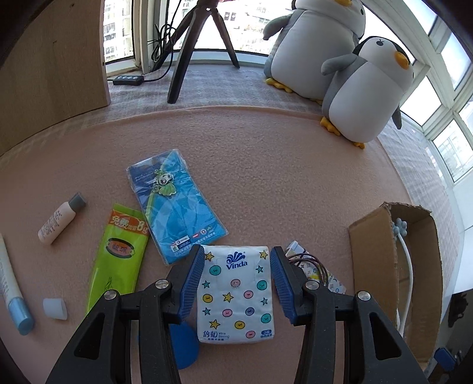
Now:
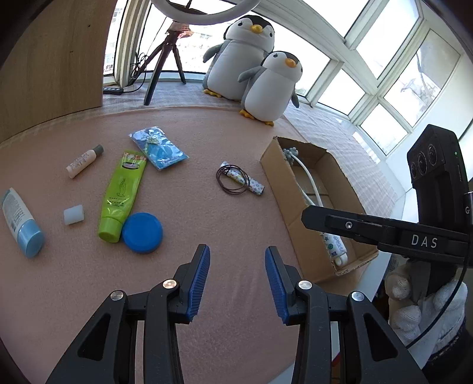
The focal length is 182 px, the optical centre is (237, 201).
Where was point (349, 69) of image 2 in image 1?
[432, 76]
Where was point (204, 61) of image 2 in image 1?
[265, 38]
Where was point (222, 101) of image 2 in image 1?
[293, 100]
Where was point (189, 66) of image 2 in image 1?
[243, 44]
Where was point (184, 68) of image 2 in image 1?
[234, 46]
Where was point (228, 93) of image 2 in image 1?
[303, 88]
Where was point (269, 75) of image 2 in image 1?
[370, 71]
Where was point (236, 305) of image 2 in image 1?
out of view
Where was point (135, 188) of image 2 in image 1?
hidden
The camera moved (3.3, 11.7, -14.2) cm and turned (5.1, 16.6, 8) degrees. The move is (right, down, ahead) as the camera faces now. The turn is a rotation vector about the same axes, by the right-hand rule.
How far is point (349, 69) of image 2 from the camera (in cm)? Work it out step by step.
Match in image 1: (432, 76)
Lens distortion: too large to triangulate
Depth ≈ 68.1 cm
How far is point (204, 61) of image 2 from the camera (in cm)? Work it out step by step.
Match in image 1: (265, 38)
Lens distortion: too large to triangulate
Depth ≈ 40.5 cm
